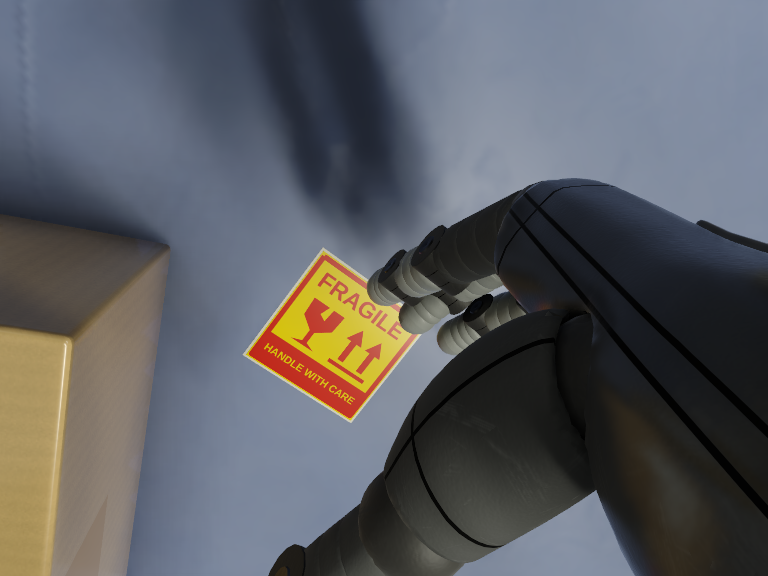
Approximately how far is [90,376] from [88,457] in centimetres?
2.9

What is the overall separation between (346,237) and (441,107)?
6.5cm

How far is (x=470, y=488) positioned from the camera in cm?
7.9

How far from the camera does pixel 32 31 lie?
21.6cm

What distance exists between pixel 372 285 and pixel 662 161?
156 millimetres

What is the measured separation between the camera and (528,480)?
0.076 metres

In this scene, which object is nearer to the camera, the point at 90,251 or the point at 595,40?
the point at 90,251

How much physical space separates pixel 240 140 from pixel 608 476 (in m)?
0.203

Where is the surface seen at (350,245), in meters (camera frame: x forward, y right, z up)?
(0.252, -0.014, 0.018)

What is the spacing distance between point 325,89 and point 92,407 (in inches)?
5.58

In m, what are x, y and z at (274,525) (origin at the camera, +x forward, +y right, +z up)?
(0.282, -0.051, -0.111)

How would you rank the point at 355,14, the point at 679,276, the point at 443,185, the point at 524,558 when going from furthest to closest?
1. the point at 524,558
2. the point at 443,185
3. the point at 355,14
4. the point at 679,276

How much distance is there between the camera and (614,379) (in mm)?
65

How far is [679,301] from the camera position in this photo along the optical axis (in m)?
0.065

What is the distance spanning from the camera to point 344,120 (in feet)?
0.781

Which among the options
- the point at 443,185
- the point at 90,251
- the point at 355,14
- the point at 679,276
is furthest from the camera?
the point at 443,185

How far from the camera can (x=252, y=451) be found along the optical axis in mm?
271

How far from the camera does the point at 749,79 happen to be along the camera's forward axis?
25.5 cm

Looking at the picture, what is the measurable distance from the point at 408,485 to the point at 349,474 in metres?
0.204

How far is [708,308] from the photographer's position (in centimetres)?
6.2

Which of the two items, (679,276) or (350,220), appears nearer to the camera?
(679,276)

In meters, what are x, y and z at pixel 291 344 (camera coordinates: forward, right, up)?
(0.259, -0.040, -0.024)

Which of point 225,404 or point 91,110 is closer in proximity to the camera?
point 91,110
